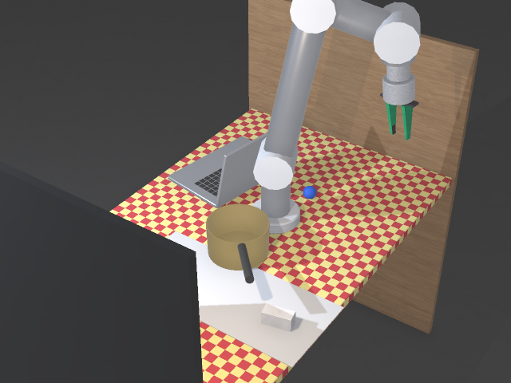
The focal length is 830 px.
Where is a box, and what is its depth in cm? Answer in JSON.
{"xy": [278, 317], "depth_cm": 201.0}
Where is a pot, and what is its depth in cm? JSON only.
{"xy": [238, 230], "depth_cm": 233.3}
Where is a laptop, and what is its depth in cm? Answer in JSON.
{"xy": [233, 172], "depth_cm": 236.6}
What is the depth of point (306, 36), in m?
1.999
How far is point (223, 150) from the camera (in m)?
2.660
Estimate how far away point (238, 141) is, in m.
2.702
